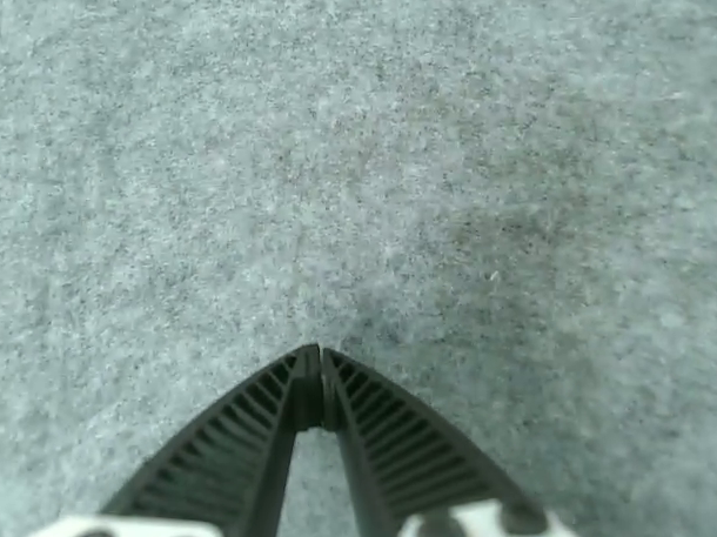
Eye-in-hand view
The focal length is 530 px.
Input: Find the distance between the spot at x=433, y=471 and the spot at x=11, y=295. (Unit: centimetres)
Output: Roughly 14.9cm in a straight line.
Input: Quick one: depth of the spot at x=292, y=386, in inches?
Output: Somewhere near 4.6in.
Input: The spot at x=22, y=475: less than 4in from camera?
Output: no
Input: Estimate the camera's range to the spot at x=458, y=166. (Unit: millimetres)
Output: The spot at x=458, y=166 sits about 173mm away.
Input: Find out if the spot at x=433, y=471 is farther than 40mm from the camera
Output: yes
